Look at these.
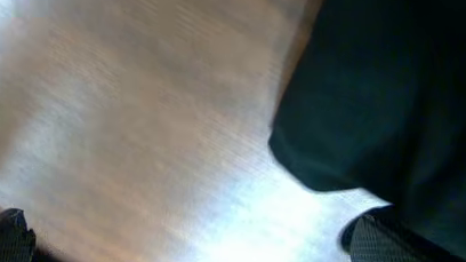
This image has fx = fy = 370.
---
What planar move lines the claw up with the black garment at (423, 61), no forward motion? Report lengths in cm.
8.1cm right; 2.8cm up.
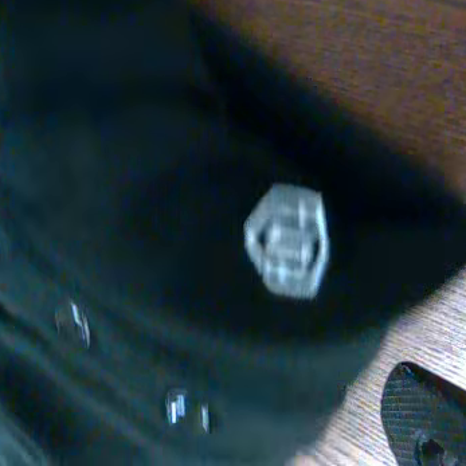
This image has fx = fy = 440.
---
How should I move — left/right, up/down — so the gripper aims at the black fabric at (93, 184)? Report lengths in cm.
3.2cm left; 2.0cm up.
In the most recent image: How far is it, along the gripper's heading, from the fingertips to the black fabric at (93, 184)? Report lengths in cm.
~7.4cm.
